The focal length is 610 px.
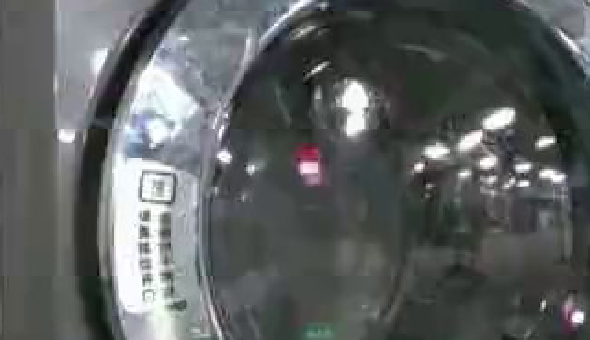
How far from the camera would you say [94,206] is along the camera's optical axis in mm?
463

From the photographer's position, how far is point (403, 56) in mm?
585

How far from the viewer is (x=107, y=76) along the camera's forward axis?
46.9 centimetres

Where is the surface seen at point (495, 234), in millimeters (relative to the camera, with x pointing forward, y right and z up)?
(595, 203, -65)

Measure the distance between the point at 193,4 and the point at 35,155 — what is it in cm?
16.5

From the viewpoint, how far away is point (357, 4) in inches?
21.60

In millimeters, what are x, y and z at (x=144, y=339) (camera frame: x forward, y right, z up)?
(453, -110, -126)

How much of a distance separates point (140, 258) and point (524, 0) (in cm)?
41.3

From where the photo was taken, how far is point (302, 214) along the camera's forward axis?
0.580 m

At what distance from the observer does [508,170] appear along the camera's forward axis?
1.968ft

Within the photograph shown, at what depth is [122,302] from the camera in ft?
1.487

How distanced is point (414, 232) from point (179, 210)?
24.4cm

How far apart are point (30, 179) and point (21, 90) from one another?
65 mm

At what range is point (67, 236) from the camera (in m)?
0.455

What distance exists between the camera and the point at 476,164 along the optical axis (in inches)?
23.65

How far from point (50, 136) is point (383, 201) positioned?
0.306 meters

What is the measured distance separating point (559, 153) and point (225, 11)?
0.361 metres

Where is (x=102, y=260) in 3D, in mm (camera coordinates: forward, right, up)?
(459, -142, -67)
